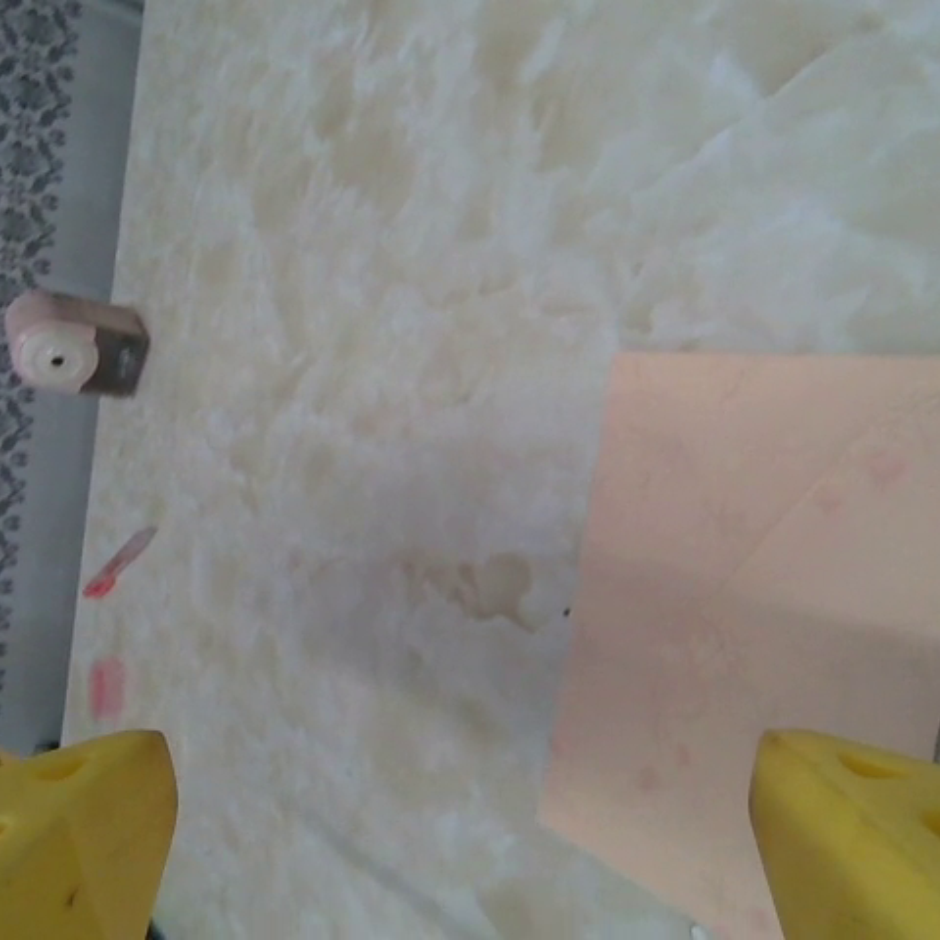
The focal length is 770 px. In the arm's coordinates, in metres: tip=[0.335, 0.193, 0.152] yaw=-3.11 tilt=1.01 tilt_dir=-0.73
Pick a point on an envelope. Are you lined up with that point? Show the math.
Envelope: pixel (772, 588)
Going straight down, the gripper lands at: (900, 688)
Gap right in the image ≈ -0.030 m
Gap up in the image ≈ 0.025 m
Image right, in the arm's axes = (cos(yaw), sin(yaw)) = (cos(-3.11), sin(-3.11)) = (-1.000, -0.032)
Image up, in the arm's axes = (-sin(yaw), cos(yaw)) = (0.032, -1.000)
Move = gap right × image right + gap up × image up = -0.030 × (-1.000, -0.032) + 0.025 × (0.032, -1.000) = (0.031, -0.024) m
Goal = tip + move = (0.335, 0.193) + (0.031, -0.024) = (0.366, 0.169) m
Length of the move = √(0.031² + (-0.024)²) = 0.039 m
Lined up (within 0.02 m)? 0.039 ≥ 0.02, so no
